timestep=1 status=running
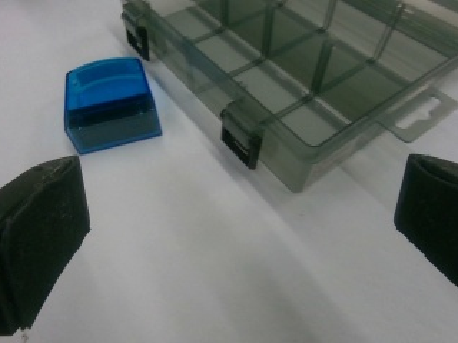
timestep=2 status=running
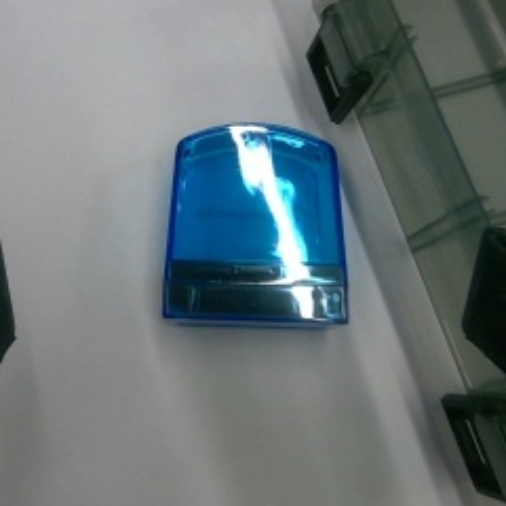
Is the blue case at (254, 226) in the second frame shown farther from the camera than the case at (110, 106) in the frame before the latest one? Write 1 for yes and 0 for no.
0
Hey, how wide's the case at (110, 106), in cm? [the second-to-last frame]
about 4.9 centimeters
